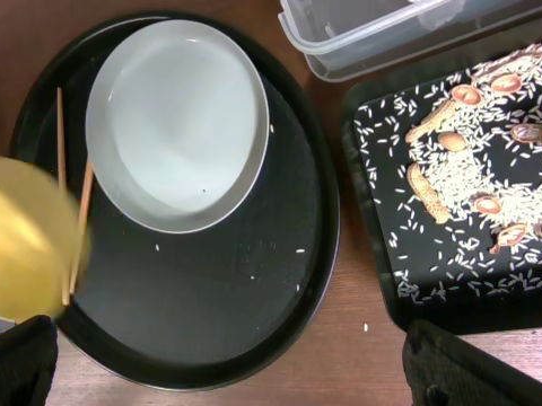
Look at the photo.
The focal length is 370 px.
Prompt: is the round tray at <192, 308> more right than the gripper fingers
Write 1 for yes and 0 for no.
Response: 0

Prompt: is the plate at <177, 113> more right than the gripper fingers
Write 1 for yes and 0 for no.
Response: 0

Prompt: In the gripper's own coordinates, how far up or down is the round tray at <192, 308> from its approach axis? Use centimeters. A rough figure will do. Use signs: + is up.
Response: -18

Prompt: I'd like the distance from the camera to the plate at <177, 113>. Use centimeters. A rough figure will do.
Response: 34

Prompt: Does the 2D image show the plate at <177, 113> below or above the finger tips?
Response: above

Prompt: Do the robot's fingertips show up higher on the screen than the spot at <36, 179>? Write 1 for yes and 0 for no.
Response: 0

